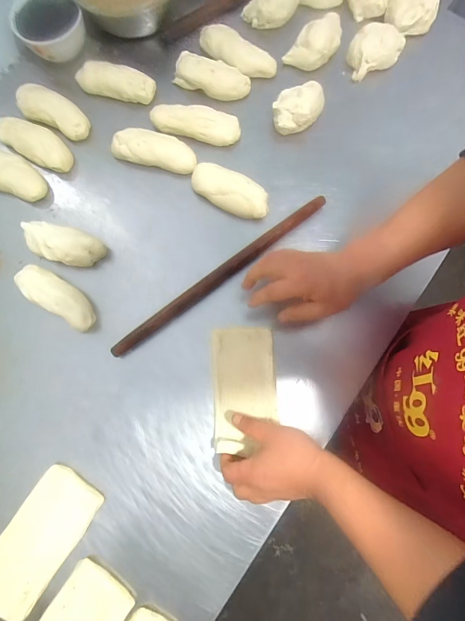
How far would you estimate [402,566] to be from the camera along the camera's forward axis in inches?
10.25

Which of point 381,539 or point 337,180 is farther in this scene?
point 337,180

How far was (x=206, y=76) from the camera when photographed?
538 mm

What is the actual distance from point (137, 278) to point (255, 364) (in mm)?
234

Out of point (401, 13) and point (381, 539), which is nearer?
point (381, 539)

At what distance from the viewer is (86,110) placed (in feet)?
1.812

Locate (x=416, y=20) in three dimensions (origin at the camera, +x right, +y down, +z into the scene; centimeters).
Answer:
(32.1, -50.6, 56.3)

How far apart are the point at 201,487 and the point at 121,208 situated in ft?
1.442

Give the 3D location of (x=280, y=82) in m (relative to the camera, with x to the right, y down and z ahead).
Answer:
(0.084, -0.400, 0.567)

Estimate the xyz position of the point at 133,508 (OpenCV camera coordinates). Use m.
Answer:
(-0.137, 0.273, 0.447)

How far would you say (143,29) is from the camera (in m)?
0.555

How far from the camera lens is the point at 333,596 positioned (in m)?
1.114

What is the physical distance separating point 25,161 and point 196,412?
0.487m

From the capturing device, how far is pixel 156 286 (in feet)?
1.729

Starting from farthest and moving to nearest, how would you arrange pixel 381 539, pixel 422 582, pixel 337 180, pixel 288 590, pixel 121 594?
1. pixel 288 590
2. pixel 337 180
3. pixel 121 594
4. pixel 381 539
5. pixel 422 582

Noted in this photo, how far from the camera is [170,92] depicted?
0.555m

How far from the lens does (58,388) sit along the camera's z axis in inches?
18.45

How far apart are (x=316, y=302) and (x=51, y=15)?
615 mm

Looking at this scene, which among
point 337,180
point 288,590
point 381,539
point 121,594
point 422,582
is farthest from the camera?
point 288,590

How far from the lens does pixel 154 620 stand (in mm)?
418

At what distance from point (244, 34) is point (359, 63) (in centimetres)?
21.2

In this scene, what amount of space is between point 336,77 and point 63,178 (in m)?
0.495

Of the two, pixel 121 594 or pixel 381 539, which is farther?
pixel 121 594
